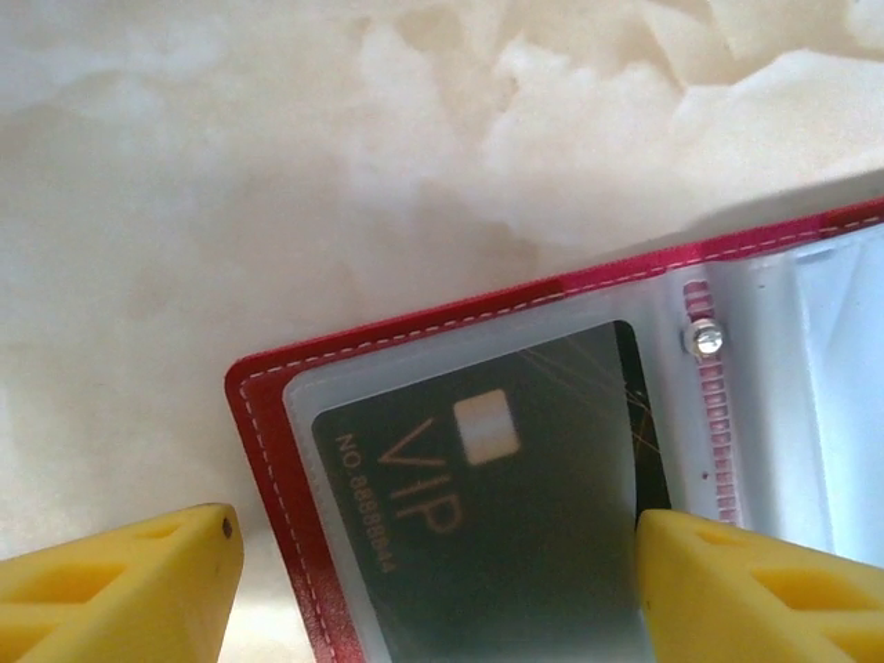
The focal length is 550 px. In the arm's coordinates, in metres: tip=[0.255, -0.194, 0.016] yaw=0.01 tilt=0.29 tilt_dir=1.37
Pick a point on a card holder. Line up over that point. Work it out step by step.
Card holder: at (459, 459)
Spot straight below the gripper: (437, 534)
Error right in the image ≈ 0.003 m
Error up in the image ≈ 0.015 m
Image right, in the arm's axes = (cos(yaw), sin(yaw)) = (cos(0.01), sin(0.01)) = (1.000, 0.010)
Image up, in the arm's axes = (-sin(yaw), cos(yaw)) = (-0.010, 1.000)
Move = error right × image right + error up × image up = 0.003 × (1.000, 0.010) + 0.015 × (-0.010, 1.000) = (0.003, 0.015) m
New position = tip + move = (0.255, -0.194) + (0.003, 0.015) = (0.258, -0.179) m
Distance to move = √(0.003² + 0.015²) = 0.015 m
Lined up already (within 0.02 m)? 0.015 < 0.02, so yes
